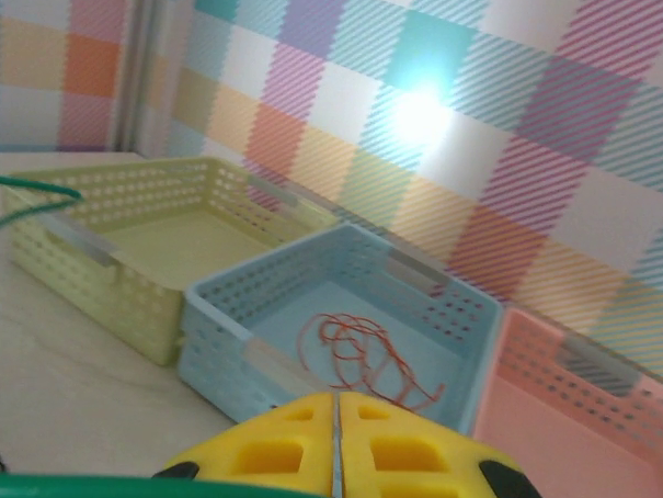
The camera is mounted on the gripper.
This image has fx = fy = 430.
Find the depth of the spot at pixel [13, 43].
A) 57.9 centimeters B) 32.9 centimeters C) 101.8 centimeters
A)
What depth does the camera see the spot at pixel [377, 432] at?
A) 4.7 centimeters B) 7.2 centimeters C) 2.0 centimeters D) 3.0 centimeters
B)
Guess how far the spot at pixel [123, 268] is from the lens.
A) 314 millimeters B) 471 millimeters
A)
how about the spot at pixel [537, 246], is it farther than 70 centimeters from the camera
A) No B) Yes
A)
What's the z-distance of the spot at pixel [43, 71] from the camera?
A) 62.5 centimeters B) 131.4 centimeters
A)
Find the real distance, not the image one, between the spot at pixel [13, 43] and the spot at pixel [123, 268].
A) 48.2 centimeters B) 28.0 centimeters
A)
